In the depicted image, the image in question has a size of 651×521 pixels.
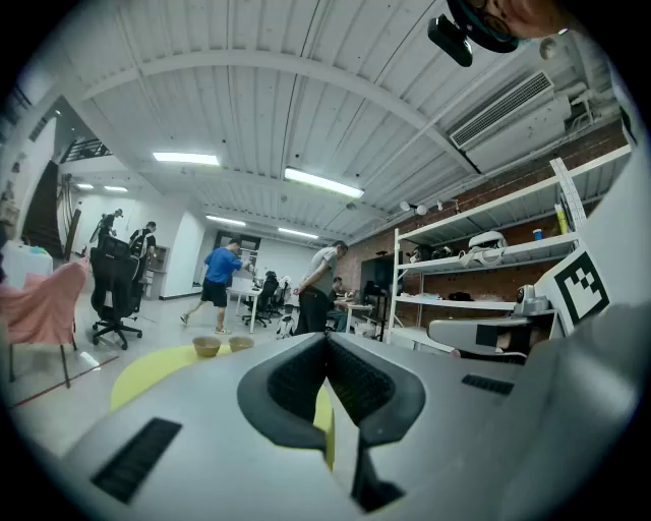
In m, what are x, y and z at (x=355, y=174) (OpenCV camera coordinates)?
(0.582, -1.472, 2.533)

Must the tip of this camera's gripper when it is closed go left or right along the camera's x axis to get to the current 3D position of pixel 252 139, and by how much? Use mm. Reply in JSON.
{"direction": "left", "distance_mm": 1079}

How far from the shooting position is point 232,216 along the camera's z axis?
439.4 centimetres

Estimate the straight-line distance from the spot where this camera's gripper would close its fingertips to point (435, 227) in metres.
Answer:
2.114

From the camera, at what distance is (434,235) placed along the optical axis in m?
1.907

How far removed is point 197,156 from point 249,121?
0.907 meters

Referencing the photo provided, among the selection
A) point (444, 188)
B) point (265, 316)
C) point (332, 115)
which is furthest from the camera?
point (265, 316)

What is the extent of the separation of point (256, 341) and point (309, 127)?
10.931 feet

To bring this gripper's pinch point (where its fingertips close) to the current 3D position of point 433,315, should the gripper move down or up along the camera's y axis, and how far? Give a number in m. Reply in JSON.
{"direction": "down", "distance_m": 0.864}

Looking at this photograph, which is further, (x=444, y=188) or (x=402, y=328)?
(x=444, y=188)

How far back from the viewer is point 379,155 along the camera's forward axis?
6.606 feet

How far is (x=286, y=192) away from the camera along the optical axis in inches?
116.40

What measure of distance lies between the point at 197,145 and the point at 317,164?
2153 mm

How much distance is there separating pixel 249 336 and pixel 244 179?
9.629 ft

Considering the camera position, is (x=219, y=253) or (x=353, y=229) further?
(x=353, y=229)

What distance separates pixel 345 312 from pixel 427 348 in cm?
189.4

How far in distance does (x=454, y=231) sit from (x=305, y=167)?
251.8 centimetres

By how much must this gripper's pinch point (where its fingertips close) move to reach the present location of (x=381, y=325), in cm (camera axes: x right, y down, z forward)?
(104.1, 116.1, 240.3)

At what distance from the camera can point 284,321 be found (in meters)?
2.615

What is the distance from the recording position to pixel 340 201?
318.4 cm

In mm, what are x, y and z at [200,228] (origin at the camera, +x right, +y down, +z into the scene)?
(-4043, -946, 4306)

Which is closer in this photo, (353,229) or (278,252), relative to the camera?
(353,229)

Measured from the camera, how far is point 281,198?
3.567 m

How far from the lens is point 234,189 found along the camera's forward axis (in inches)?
129.40

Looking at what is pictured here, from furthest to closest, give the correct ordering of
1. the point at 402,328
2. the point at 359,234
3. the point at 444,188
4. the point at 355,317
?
the point at 359,234
the point at 355,317
the point at 444,188
the point at 402,328

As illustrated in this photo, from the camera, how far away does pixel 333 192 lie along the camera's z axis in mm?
3153

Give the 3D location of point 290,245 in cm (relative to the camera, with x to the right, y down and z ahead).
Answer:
(-130.9, -45.2, 613.7)
